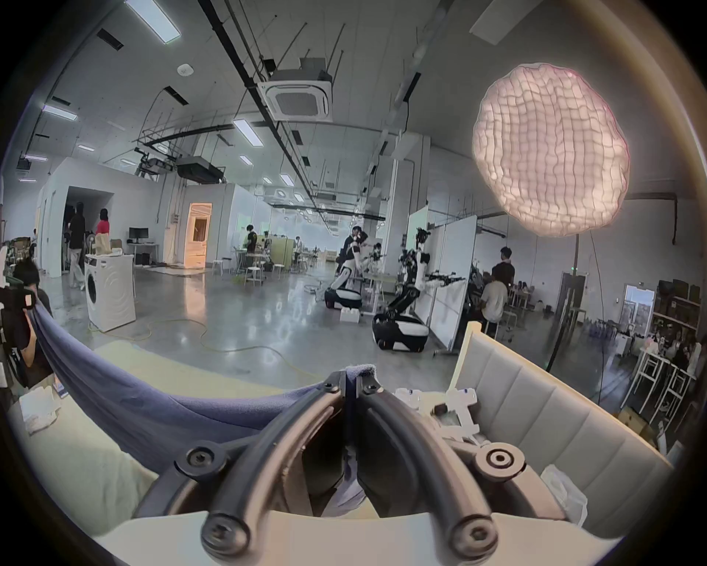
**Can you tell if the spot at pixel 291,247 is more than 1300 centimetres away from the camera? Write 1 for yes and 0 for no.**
0

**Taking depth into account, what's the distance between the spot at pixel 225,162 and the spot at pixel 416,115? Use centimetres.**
Roughly 599.2 centimetres

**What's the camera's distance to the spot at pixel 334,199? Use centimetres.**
Roughly 693.1 centimetres

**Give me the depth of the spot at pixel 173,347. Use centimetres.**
Roughly 154.4 centimetres

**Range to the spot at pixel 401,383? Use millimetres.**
Roughly 1769 millimetres

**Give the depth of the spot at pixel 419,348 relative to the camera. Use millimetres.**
Roughly 2456 millimetres

